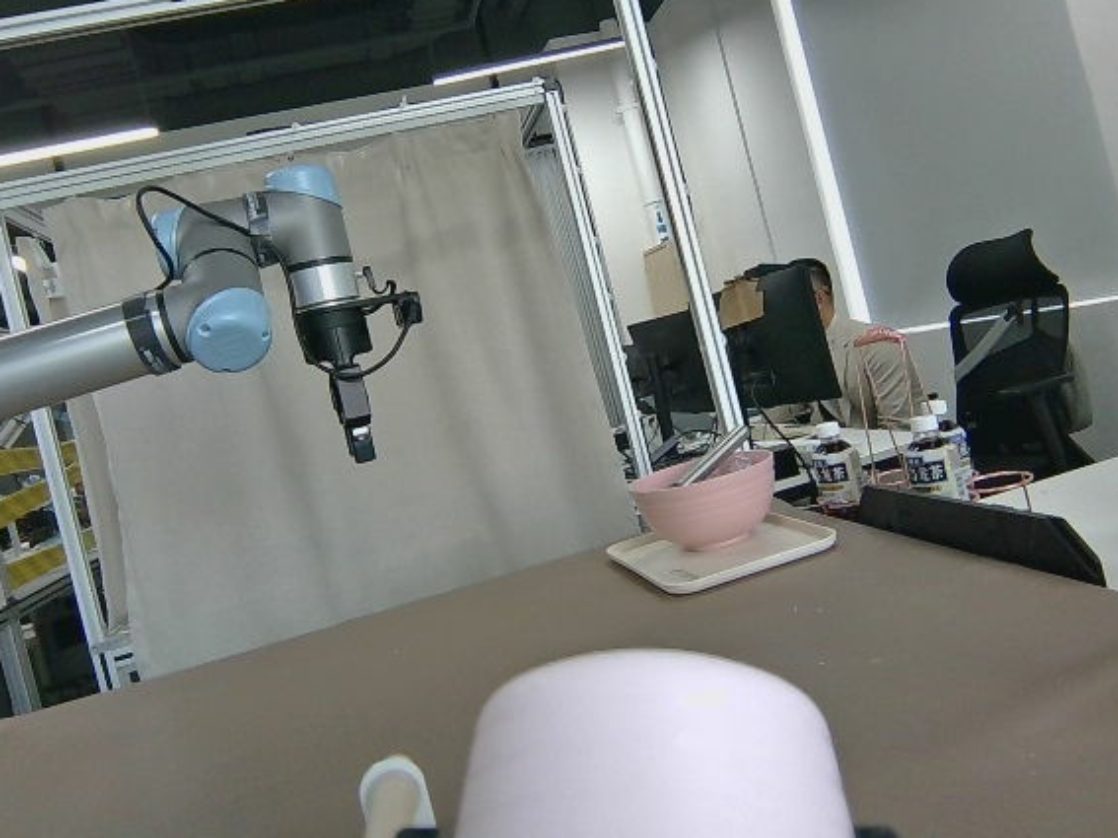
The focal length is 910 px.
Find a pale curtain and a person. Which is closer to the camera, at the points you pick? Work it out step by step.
Pale curtain: pixel (484, 464), depth: about 197.1 cm
Person: pixel (876, 369), depth: about 292.1 cm
Compare the depths: 197.1 < 292.1
Closer: pale curtain
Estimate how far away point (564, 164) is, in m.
2.054
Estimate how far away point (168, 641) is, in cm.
181.6
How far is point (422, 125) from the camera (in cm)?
198.4
